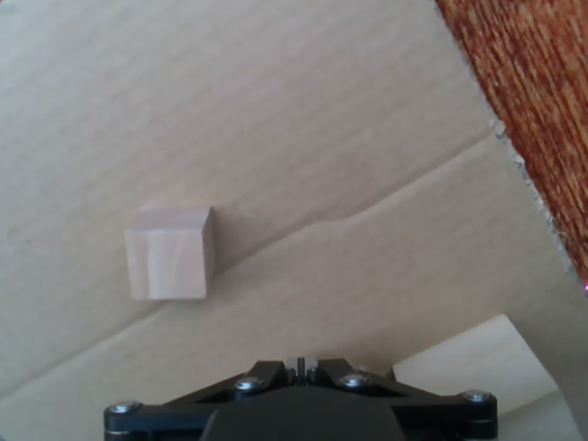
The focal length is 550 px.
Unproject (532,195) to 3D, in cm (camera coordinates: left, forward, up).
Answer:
(-10.8, 24.9, 1.1)

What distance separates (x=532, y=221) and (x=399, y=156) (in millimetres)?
71

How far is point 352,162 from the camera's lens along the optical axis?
24.1 centimetres

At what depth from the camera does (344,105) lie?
23.2cm

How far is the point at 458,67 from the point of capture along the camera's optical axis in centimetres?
22.9

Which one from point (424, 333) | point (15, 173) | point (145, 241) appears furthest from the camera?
point (424, 333)

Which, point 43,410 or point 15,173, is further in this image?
point 43,410

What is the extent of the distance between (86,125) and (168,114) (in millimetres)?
34

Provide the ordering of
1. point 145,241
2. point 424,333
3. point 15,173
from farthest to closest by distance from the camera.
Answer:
point 424,333, point 15,173, point 145,241

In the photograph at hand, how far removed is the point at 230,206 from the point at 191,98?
49mm

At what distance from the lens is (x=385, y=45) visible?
225 millimetres

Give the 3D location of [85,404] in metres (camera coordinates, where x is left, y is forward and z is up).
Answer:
(0.104, 0.282, -0.092)

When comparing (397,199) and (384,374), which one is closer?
(397,199)

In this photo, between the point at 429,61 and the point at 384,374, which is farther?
the point at 384,374

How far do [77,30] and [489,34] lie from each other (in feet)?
0.547

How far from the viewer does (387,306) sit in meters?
0.265

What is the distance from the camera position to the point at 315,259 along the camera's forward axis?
0.256m

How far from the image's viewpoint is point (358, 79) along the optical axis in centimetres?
22.9

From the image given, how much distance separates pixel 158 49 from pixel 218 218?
7.5 centimetres

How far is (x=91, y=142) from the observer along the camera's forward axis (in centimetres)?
23.6

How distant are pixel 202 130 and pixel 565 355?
0.210m

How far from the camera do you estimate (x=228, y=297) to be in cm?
26.2

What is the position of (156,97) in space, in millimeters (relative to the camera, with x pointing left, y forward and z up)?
(57, 230, 51)
